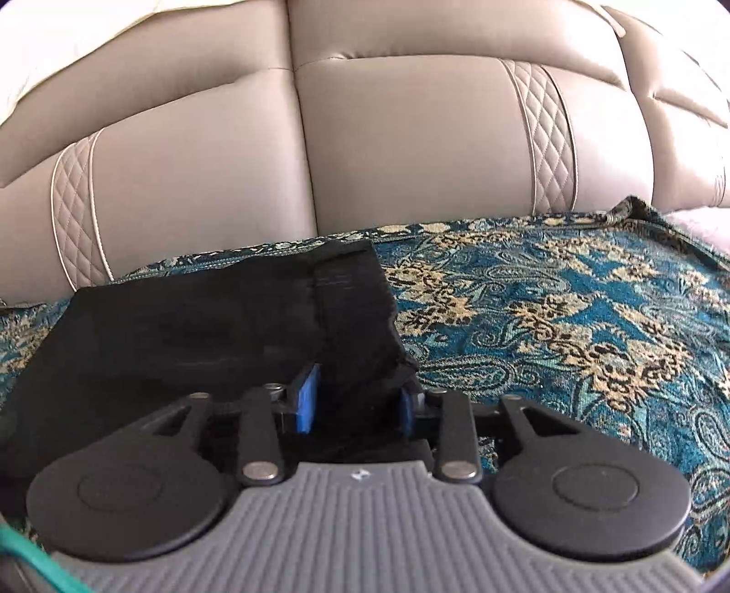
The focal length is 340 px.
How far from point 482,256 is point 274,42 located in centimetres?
41.1

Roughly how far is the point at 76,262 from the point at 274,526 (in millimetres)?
510

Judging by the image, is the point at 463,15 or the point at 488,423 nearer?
the point at 488,423

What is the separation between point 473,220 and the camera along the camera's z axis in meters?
0.431

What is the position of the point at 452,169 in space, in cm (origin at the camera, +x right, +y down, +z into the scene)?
(11.7, -15.9, 41.4)

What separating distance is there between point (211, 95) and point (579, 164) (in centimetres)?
54.8

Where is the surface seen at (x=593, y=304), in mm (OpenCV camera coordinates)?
(182, 11, 223)

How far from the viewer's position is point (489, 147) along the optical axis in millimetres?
406

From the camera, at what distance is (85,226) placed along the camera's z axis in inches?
13.55

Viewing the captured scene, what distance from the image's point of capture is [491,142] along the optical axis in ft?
1.327

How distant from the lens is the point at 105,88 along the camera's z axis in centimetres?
32.8

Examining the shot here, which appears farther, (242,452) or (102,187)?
(102,187)

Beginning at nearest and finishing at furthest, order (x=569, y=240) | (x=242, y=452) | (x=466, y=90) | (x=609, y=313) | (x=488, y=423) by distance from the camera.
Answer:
(x=242, y=452) → (x=488, y=423) → (x=609, y=313) → (x=569, y=240) → (x=466, y=90)

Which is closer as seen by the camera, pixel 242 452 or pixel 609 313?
pixel 242 452

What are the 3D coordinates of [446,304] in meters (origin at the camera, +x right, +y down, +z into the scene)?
(0.063, 0.009, 0.249)

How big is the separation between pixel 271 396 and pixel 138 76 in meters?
0.517

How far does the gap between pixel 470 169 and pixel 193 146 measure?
362 millimetres

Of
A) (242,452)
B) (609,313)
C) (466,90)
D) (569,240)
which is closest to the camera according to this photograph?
(242,452)

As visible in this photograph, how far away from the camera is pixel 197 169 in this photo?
0.370 m

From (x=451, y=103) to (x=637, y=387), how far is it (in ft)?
1.294

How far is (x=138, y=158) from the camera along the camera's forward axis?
34.8 cm

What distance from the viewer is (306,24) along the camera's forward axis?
37.9 centimetres

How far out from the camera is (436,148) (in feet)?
1.330
